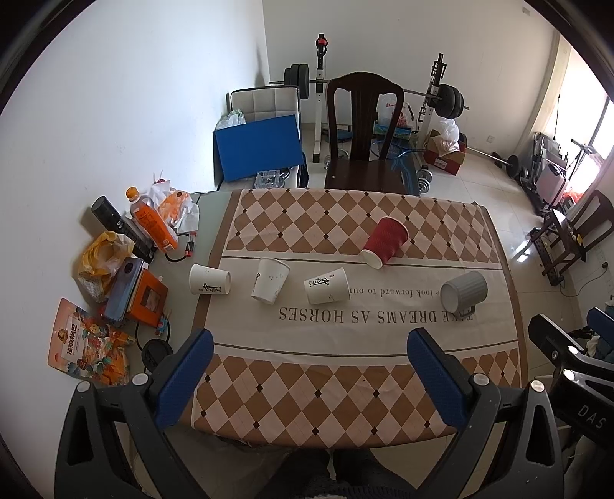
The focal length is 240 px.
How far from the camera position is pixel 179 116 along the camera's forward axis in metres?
0.698

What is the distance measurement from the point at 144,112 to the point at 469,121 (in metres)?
2.868

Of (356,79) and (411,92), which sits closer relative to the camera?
(356,79)

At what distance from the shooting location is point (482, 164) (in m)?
2.060

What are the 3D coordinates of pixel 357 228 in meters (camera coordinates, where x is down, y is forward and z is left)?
(-0.086, 0.638, -0.134)

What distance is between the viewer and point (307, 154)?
6.570 feet

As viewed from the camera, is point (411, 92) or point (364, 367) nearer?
point (364, 367)

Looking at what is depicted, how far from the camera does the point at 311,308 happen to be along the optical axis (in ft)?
1.729

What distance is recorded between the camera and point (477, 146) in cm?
206.8

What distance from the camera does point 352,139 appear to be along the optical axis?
1221 mm

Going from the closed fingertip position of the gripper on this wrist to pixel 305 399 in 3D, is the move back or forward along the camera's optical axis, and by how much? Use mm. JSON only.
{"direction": "forward", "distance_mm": 293}

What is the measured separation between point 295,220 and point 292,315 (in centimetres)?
27.3

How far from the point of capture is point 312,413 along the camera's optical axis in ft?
1.336

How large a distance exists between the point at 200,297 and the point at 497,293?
0.822m

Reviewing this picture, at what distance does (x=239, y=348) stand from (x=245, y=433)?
0.639 ft

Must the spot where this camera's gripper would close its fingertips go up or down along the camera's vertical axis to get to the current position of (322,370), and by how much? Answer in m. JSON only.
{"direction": "down", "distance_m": 0.196}

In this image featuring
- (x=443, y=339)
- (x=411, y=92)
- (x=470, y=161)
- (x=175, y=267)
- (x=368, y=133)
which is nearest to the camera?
(x=443, y=339)

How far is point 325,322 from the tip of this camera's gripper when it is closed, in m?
0.395

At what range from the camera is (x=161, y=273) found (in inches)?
22.90

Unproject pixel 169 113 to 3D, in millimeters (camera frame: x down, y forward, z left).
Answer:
(-541, 629, 512)

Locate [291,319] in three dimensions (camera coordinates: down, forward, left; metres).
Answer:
(0.133, 0.515, 0.040)

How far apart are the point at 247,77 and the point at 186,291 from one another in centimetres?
158.8

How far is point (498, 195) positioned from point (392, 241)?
2256 millimetres

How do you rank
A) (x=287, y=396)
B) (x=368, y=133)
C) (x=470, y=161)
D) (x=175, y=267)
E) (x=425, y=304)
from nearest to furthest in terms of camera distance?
1. (x=287, y=396)
2. (x=425, y=304)
3. (x=175, y=267)
4. (x=368, y=133)
5. (x=470, y=161)

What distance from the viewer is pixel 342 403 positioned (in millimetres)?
417

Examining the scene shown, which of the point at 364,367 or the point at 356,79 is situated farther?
the point at 356,79

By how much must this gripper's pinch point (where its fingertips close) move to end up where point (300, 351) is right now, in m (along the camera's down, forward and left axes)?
(0.161, 0.348, 0.018)
